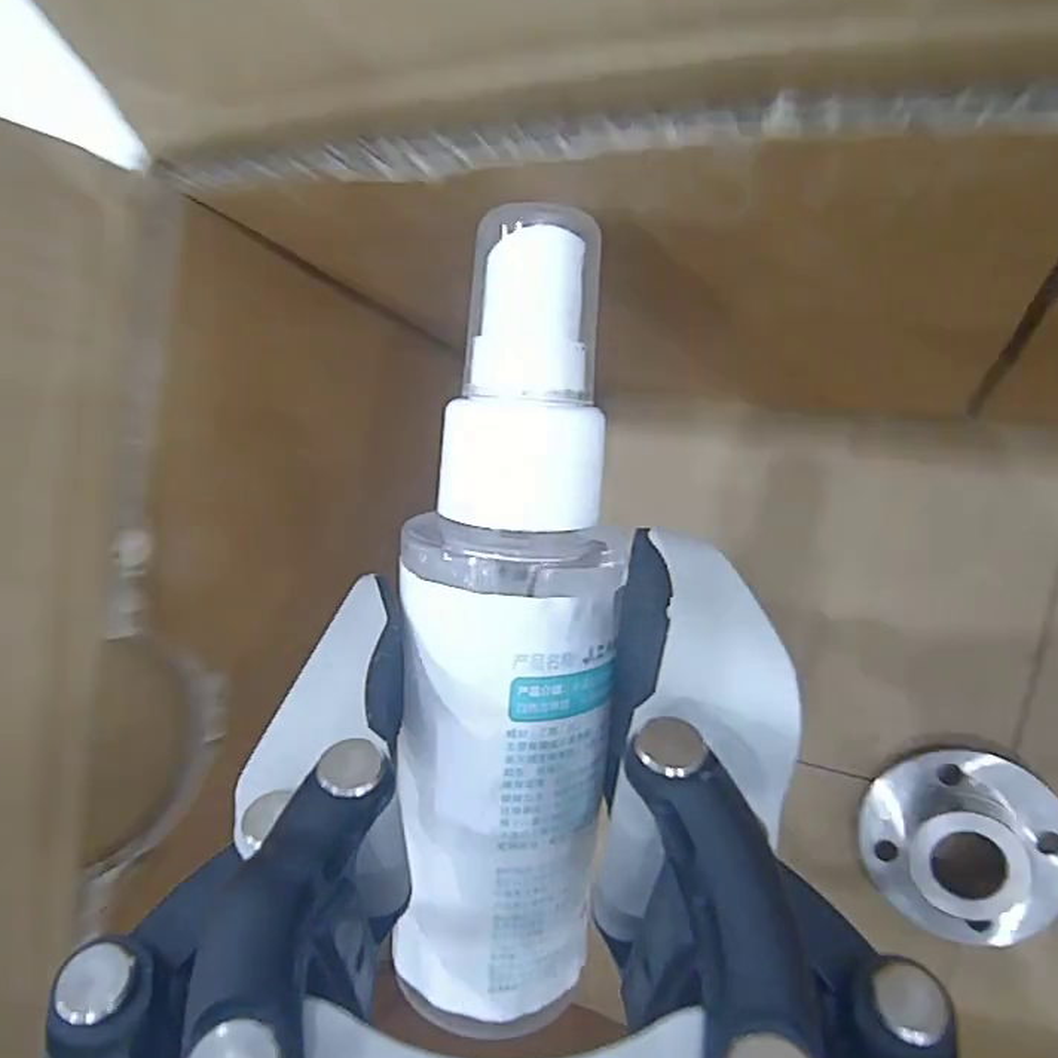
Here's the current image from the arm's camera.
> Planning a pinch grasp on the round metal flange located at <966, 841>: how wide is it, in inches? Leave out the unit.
2.2
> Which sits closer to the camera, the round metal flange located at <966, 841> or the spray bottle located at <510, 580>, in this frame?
spray bottle
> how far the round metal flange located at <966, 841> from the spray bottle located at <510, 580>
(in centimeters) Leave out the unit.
16.6
